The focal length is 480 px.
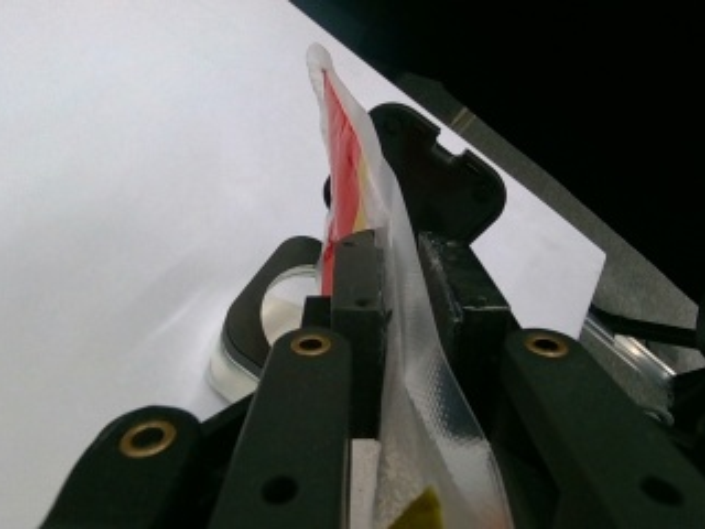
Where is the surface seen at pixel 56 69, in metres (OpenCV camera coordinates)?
(-0.205, -0.135, 0.328)

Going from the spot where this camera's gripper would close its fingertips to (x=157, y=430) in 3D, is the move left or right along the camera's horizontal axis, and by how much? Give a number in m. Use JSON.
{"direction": "left", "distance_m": 0.035}

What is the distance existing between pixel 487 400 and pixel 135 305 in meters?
0.25

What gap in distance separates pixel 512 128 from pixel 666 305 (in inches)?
31.23

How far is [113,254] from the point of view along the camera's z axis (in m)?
0.29

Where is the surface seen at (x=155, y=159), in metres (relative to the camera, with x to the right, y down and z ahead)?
(-0.135, -0.072, 0.326)

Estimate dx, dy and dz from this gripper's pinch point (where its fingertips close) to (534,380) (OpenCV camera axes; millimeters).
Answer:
(16, 14, -45)

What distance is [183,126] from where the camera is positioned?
34.6 cm

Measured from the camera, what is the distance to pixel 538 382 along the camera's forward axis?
6.6 cm

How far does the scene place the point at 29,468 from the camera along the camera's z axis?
22.7 cm

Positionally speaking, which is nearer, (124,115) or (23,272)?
(23,272)

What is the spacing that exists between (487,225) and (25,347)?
24.2 cm

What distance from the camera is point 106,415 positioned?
24.9cm

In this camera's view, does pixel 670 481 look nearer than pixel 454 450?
Yes

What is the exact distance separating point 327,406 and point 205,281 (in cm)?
25.5

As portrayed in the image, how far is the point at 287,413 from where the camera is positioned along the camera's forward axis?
0.201ft

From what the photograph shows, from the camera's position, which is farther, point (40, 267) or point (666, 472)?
point (40, 267)

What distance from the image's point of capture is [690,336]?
3.996 feet

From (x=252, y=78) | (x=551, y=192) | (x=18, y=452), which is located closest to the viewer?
(x=18, y=452)

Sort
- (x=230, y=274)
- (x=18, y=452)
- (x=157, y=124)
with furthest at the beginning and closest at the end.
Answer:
(x=157, y=124) → (x=230, y=274) → (x=18, y=452)

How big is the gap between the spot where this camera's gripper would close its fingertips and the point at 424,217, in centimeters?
10.9

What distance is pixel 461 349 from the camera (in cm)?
8.0

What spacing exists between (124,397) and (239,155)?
0.608 feet

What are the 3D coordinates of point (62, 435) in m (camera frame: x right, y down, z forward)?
(-0.145, 0.086, 0.238)

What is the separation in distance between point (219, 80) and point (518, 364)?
1.214 feet

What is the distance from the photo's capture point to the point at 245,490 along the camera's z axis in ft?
0.17

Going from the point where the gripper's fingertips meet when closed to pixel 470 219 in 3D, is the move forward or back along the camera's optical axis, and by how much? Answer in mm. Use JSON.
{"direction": "forward", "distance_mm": 97}
